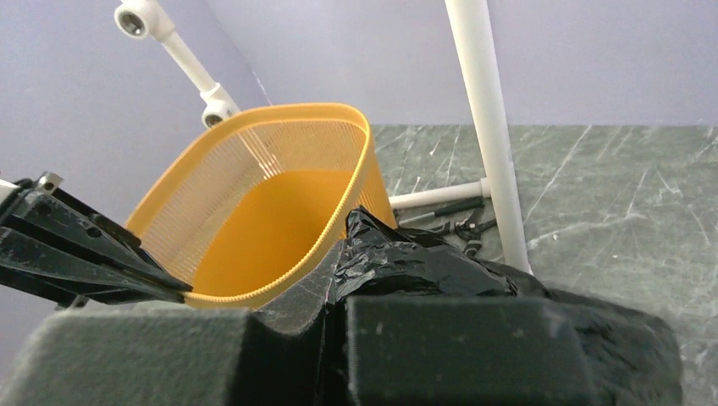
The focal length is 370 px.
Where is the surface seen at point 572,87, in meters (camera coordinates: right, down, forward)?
(0.356, -0.196, 0.627)

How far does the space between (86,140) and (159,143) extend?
0.14m

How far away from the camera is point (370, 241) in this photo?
0.13 metres

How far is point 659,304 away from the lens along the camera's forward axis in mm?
430

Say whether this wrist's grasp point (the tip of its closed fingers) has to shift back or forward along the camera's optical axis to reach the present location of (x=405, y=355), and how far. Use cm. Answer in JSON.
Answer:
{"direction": "back", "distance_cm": 11.8}

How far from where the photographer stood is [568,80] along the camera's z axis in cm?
62.2

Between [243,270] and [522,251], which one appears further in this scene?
[243,270]

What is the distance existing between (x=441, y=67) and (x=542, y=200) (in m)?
0.32

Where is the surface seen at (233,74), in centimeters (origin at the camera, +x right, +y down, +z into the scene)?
(-34.8, -33.5, 96.1)

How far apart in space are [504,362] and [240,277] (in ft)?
1.60

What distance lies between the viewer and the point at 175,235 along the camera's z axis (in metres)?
0.42

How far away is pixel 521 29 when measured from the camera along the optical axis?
59.9 cm

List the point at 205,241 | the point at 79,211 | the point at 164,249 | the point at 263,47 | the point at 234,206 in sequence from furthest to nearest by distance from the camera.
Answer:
the point at 263,47 > the point at 234,206 > the point at 205,241 > the point at 164,249 > the point at 79,211

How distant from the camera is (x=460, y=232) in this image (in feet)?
1.96

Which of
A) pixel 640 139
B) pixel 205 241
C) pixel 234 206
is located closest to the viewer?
pixel 205 241

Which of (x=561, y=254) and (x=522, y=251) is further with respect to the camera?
(x=561, y=254)

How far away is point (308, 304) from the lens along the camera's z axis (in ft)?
0.26

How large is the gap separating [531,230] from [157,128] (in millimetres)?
784

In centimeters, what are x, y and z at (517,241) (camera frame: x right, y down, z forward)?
(16.7, 4.4, 40.2)

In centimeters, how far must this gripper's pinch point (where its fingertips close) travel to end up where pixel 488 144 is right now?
20.3

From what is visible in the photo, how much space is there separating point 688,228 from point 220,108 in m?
0.65

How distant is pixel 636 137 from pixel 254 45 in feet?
2.77

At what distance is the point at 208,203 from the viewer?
1.501ft

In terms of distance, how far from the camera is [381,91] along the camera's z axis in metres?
0.84

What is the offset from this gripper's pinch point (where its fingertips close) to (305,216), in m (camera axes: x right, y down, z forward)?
(-0.082, 0.003, 0.387)

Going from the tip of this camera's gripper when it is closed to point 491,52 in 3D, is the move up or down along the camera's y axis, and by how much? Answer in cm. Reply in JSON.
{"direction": "up", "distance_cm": 12.3}

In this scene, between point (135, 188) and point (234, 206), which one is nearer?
point (234, 206)
